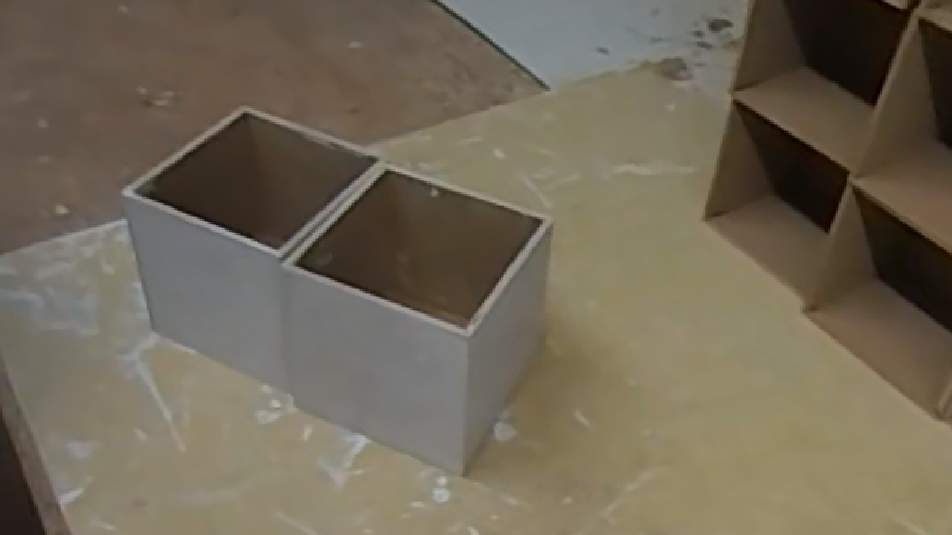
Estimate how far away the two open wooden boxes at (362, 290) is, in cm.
59.1
